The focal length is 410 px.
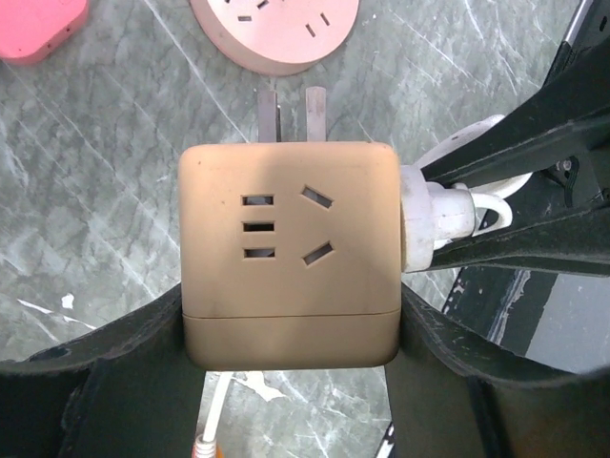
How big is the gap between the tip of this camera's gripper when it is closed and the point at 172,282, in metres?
0.131

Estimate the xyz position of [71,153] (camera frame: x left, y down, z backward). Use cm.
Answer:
(12.7, -4.1, -22.6)

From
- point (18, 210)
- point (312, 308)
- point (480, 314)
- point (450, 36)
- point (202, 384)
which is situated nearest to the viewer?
point (312, 308)

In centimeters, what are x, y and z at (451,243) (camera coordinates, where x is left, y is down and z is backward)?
(-4.7, 0.5, -13.2)

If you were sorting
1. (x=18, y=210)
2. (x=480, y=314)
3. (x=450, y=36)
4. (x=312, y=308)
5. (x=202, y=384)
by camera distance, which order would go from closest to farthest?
(x=312, y=308) < (x=202, y=384) < (x=18, y=210) < (x=450, y=36) < (x=480, y=314)

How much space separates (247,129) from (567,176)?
0.308m

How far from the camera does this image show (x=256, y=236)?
0.326 ft

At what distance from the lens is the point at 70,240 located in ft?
0.753

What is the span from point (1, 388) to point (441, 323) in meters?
0.082

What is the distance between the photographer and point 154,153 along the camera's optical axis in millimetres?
243

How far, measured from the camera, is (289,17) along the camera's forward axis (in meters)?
0.239

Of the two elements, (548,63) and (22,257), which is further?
(548,63)

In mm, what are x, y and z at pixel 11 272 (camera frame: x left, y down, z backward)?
(155, 23, -220)

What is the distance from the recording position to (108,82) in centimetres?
23.0

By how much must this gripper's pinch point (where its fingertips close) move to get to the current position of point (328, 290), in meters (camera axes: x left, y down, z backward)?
(-0.008, -0.003, 0.049)

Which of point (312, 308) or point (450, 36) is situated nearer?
point (312, 308)

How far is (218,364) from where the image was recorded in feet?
0.333

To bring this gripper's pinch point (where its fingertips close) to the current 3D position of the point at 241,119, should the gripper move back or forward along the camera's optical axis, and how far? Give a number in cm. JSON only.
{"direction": "forward", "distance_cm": 11.3}

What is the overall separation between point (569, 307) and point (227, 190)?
434 millimetres

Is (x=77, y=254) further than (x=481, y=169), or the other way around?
(x=77, y=254)

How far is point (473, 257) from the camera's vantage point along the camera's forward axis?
4.98 inches

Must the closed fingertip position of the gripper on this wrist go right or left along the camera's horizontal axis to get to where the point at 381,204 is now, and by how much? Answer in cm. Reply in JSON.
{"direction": "right", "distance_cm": 2.1}

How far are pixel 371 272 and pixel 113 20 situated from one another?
0.217 meters

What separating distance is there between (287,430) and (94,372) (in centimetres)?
26.2

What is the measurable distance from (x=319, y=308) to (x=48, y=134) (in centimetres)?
19.8

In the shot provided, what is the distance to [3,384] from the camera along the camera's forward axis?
1.79 inches

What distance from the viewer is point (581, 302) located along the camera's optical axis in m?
0.418
